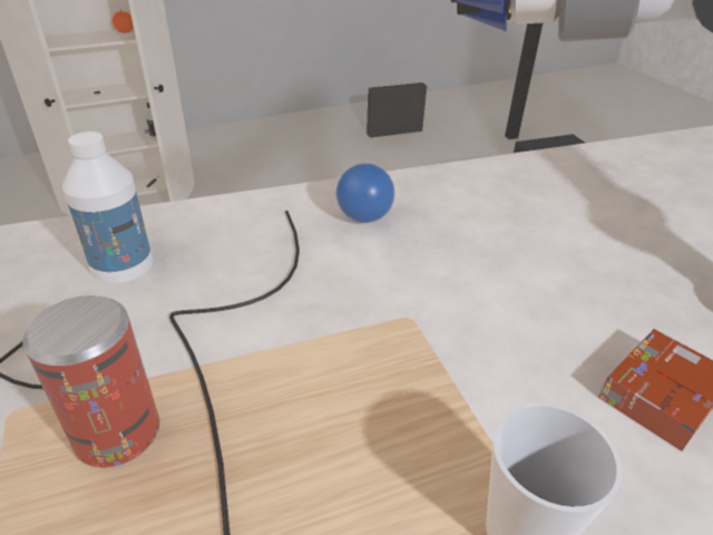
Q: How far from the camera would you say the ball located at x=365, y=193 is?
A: about 655 millimetres
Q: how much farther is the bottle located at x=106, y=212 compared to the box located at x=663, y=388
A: about 82 millimetres
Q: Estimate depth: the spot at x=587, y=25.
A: about 439 millimetres
